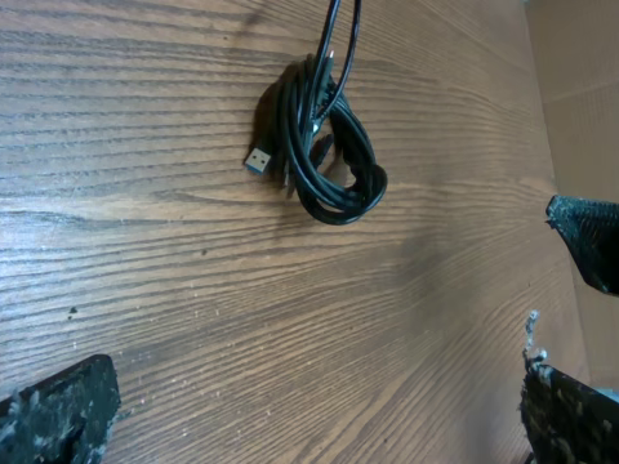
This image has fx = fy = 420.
the USB plug located at x=258, y=160 depth (from camera) (millimetres):
258
the spot at x=599, y=330 depth (from camera) (millimetres):
815
the spot at x=283, y=392 depth (from camera) (millimetres):
258
